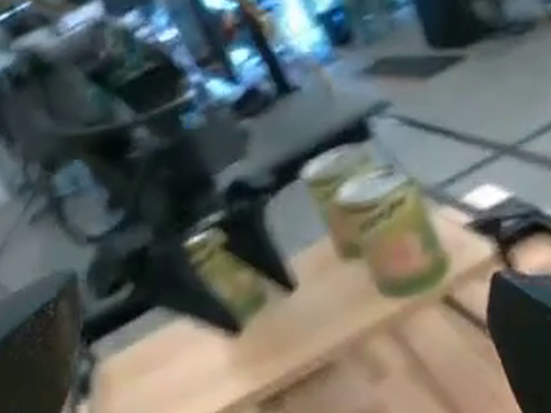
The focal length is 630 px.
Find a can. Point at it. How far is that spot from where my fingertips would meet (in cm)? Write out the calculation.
Where the fingertips would meet: at (295, 294), depth: about 10.9 cm
Can: at (383, 204), depth: about 50.8 cm
Ahead = object depth - fingertip depth = 50.8 - 10.9 = 39.9 cm
Right of the fingertips: about 11.0 cm
Down from the fingertips: about -0.5 cm
Total distance = sqrt(ahead^2 + right^2 + down^2) = sqrt(39.9^2 + 11.0^2 + (-0.5)^2) = 41.4 cm
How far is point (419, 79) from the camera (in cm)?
481.8
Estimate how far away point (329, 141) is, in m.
1.120
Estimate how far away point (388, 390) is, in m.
0.663
